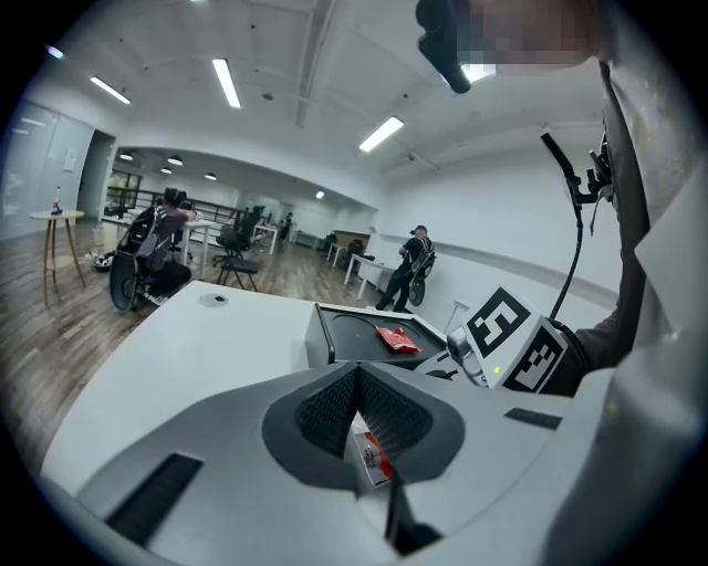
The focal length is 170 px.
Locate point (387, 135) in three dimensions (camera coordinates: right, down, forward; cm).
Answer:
(47.8, -226.3, 211.8)

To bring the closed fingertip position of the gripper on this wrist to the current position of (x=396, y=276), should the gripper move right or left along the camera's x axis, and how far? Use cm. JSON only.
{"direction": "right", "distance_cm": 59.1}

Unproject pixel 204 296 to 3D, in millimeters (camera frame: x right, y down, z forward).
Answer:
(-344, 38, 300)

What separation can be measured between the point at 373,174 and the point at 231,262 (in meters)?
4.092

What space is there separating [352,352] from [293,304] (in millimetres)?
291

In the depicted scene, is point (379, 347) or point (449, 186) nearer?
point (379, 347)

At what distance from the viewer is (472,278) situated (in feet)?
7.043

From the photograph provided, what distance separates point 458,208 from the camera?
2410 millimetres

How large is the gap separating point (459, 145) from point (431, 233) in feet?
5.233

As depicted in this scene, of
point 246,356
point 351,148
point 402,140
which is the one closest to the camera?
point 246,356

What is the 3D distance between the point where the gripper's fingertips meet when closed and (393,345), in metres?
0.148

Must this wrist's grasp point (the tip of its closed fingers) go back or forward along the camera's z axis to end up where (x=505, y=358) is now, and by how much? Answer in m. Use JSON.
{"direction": "back", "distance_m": 0.019}

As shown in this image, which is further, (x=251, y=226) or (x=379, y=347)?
(x=251, y=226)

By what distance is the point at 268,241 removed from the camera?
214.80 inches

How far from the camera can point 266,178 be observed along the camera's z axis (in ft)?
14.696

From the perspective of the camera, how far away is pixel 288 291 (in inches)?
95.36

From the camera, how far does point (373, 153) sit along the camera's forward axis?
343.6 cm

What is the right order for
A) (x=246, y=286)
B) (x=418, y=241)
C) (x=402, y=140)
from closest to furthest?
(x=246, y=286) < (x=418, y=241) < (x=402, y=140)

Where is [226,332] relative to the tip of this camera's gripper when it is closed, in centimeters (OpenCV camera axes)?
(-23.8, 3.9, 13.5)

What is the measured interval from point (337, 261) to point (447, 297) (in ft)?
13.159

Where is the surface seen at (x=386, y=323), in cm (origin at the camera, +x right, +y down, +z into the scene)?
(6.0, 8.8, 33.2)

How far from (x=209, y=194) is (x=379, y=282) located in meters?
5.885

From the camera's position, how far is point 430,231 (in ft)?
9.570

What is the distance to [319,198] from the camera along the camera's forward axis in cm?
531.3

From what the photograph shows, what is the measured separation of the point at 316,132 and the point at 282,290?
373.7 cm

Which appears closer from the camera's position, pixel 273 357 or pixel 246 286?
pixel 273 357

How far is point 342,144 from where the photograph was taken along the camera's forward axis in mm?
3433
